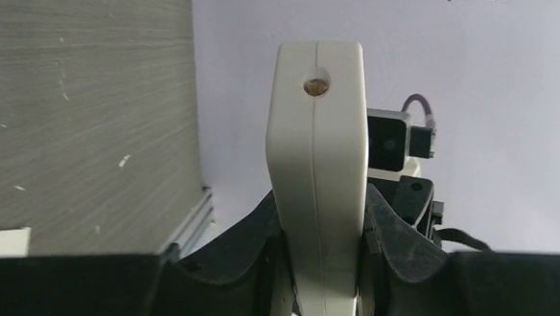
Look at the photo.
- What's the distance to the spot at (256, 153) from the camera position?
- About 82.1 cm
- What's the distance to the spot at (182, 72) from the camera position?
- About 70.2 cm
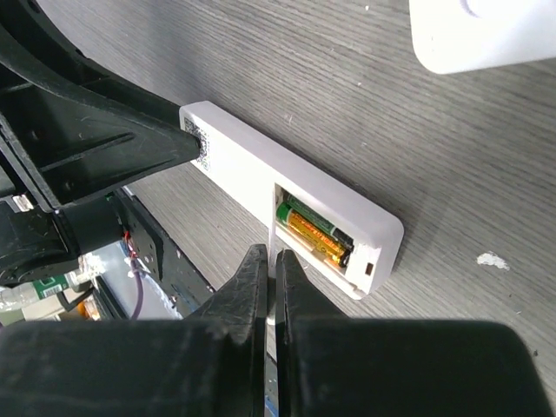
- What's the distance to the spot at (387, 135) from the camera position?
- About 14.1 cm
- What's the distance to the spot at (129, 195) from the camera position?
- About 43.9 cm
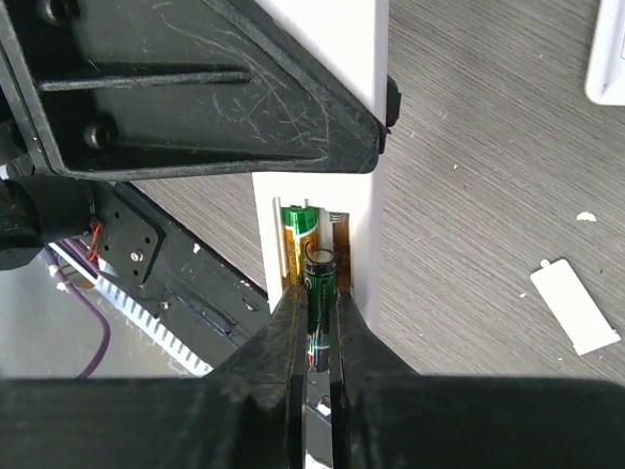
- What's the distance to the spot at (456, 369) from the camera position?
- About 33.0 cm
- What's the distance to the spot at (183, 47) from the camera position?
- About 11.0 cm
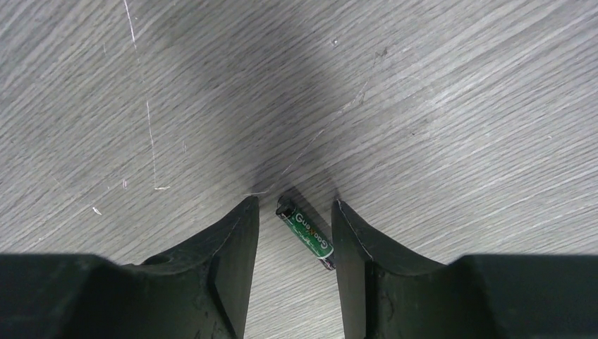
- What's the distance to the spot at (124, 49) from the camera position?
- About 12.6 cm
- What's the distance to the spot at (520, 215) from the camera position?
- About 14.9 cm
